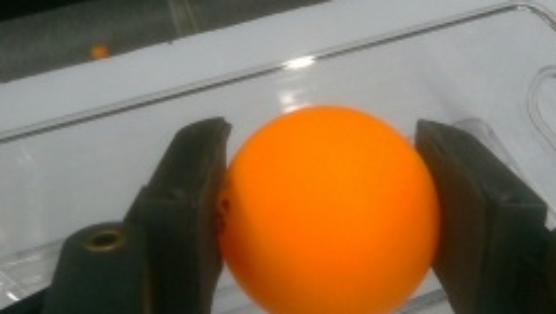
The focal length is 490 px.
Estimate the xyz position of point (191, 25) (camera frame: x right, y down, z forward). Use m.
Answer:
(-0.229, -0.350, 1.275)

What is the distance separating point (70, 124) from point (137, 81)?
0.115m

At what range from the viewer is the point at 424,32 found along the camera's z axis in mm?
189

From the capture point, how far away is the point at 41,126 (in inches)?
6.59

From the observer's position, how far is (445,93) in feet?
0.799

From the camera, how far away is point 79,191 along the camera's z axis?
0.674 ft

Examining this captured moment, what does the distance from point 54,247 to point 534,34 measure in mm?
225

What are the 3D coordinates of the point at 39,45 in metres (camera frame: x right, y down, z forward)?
(-0.619, -0.289, 1.240)

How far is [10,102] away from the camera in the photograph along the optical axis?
27.2 cm

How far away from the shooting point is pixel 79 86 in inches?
10.92

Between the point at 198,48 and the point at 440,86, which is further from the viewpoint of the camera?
the point at 198,48

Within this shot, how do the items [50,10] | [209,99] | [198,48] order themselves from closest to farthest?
[209,99], [198,48], [50,10]

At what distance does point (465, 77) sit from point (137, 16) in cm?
121.8

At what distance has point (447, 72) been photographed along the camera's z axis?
22.2 cm

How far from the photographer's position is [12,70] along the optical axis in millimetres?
1193

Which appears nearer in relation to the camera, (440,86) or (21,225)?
(21,225)

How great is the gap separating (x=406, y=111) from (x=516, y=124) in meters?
0.051
